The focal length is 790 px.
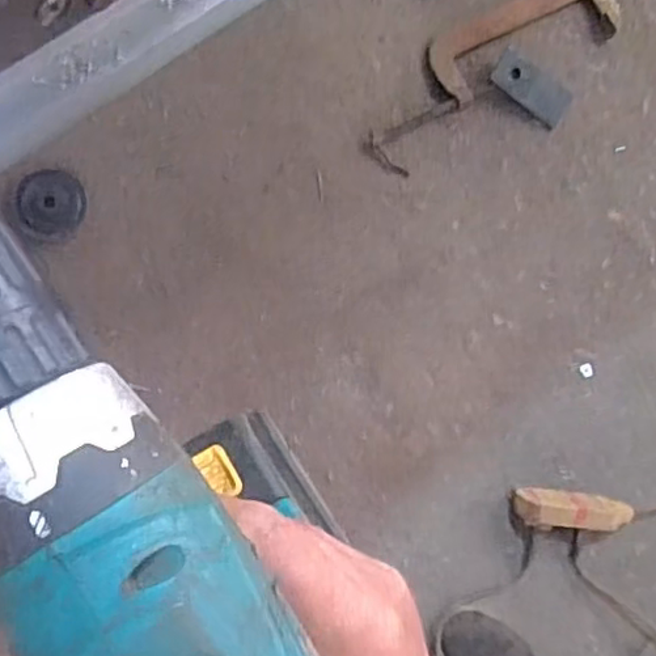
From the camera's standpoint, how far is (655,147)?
1.267 m

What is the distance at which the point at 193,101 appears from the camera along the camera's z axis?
3.759 ft

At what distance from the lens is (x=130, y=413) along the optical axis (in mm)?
159

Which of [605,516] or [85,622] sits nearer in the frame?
[85,622]

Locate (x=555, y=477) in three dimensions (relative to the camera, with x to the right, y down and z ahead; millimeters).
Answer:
(343, 225, 1176)

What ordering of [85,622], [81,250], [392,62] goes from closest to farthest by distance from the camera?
[85,622], [81,250], [392,62]

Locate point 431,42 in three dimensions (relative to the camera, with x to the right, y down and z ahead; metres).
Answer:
(0.158, -0.436, 1.215)

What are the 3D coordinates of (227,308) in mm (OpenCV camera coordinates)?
(-143, -27, 1112)

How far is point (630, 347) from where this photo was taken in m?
1.210

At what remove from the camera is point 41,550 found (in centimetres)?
14.1

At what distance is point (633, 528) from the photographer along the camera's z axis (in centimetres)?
117.4

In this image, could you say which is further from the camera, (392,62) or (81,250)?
(392,62)

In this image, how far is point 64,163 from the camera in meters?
1.101

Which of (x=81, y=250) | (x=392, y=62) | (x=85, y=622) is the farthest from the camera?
(x=392, y=62)

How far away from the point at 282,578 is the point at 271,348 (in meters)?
0.923

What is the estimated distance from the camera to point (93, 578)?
14.0cm

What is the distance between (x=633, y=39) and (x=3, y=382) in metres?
1.342

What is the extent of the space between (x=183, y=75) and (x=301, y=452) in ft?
1.867

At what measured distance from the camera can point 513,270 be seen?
47.16 inches

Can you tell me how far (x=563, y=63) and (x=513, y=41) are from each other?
9.3cm

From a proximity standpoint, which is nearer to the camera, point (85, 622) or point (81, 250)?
point (85, 622)

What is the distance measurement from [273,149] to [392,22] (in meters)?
0.277

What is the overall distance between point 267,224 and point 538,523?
1.897 ft
